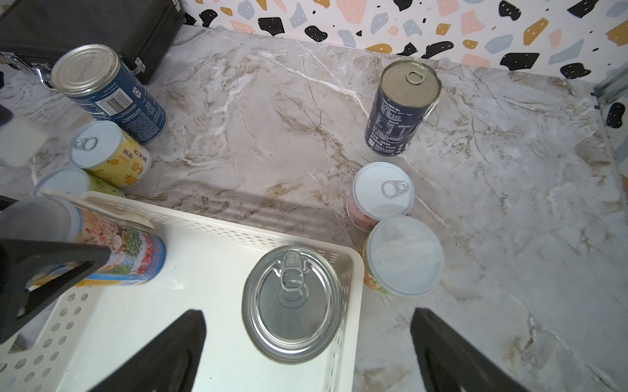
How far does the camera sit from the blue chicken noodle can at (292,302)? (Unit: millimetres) about 187 millimetres
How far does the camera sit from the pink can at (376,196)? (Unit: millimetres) about 271 millimetres
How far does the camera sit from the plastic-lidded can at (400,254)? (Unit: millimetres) about 221 millimetres
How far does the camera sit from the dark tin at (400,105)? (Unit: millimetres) about 266 millimetres
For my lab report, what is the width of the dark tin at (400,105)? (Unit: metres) about 0.070 metres
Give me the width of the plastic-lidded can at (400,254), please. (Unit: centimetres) about 7.9 centimetres
